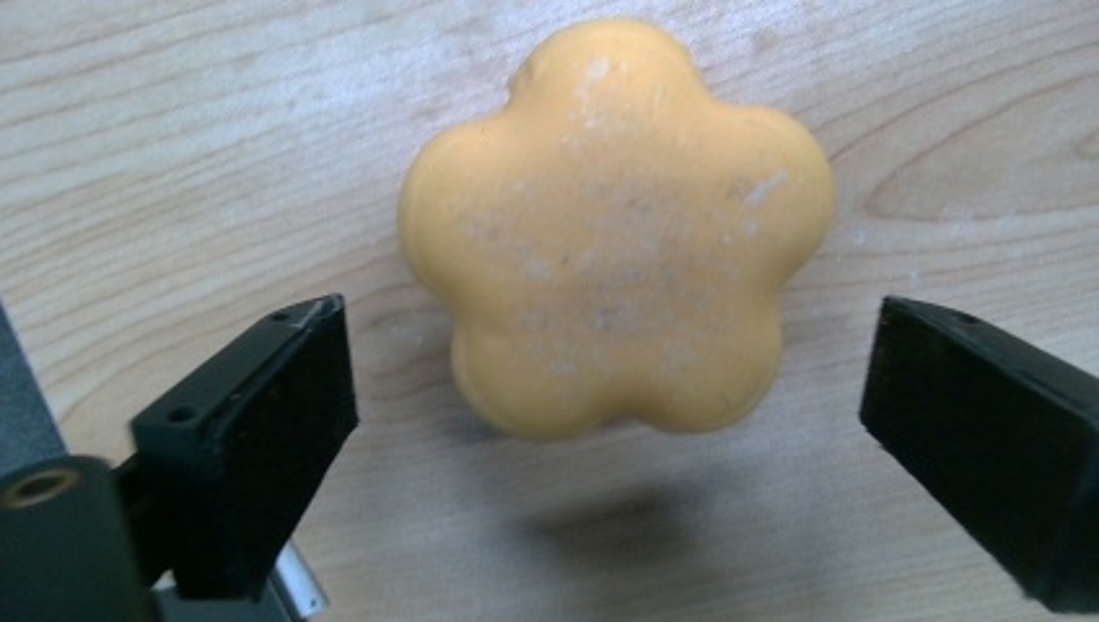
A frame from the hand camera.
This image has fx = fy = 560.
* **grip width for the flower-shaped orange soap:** 5.8 centimeters
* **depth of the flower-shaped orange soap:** 7.5 centimeters
